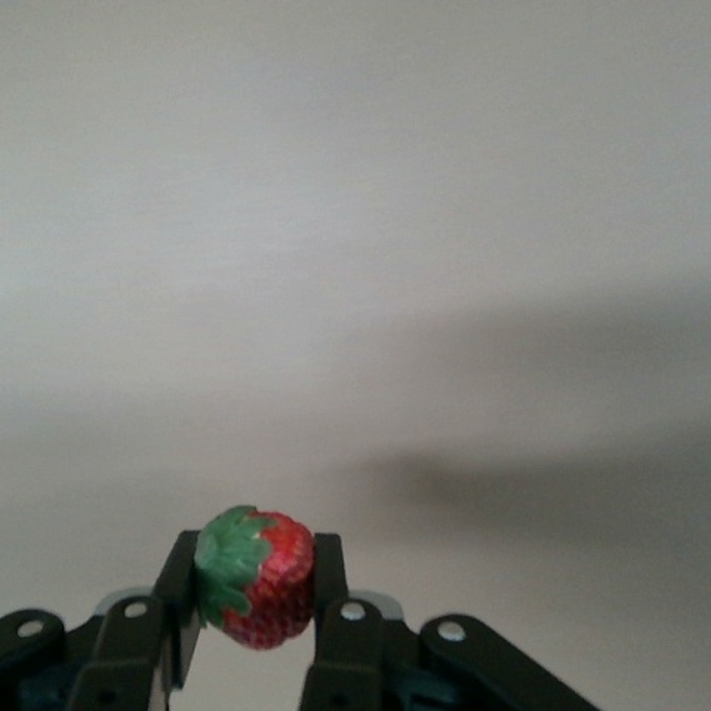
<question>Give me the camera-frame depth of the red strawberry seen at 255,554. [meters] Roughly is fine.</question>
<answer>0.13 m</answer>
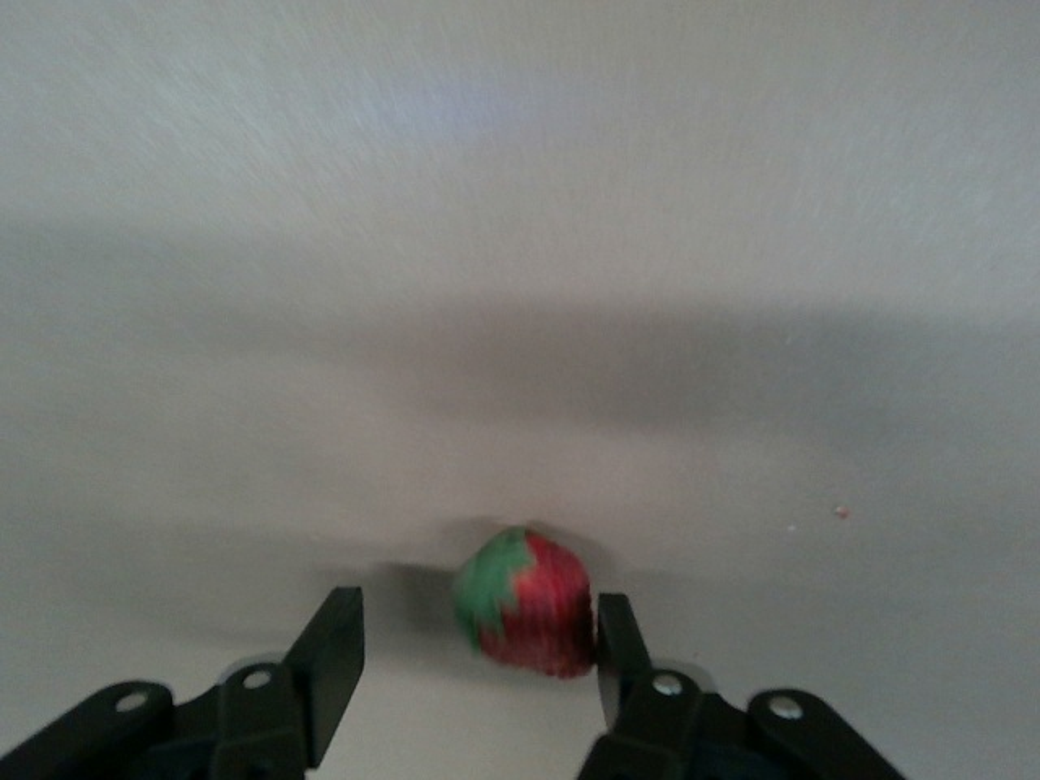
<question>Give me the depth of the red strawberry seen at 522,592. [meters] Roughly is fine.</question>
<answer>0.14 m</answer>
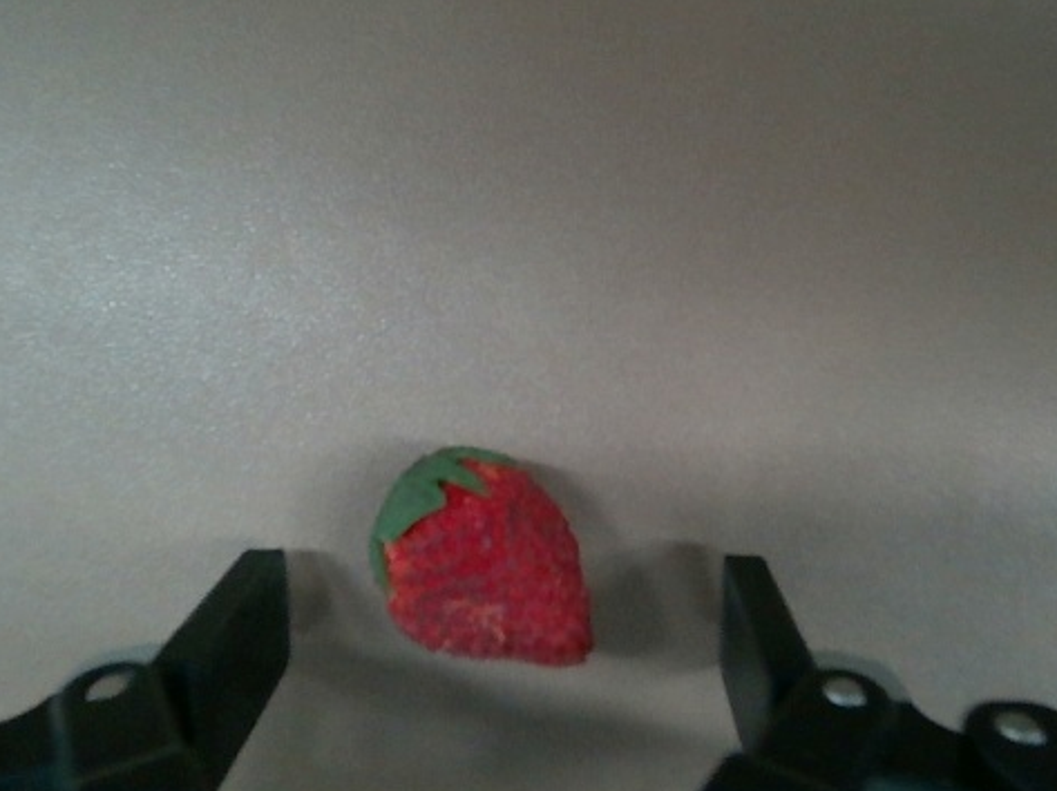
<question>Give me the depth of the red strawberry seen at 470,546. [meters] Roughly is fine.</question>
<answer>0.14 m</answer>
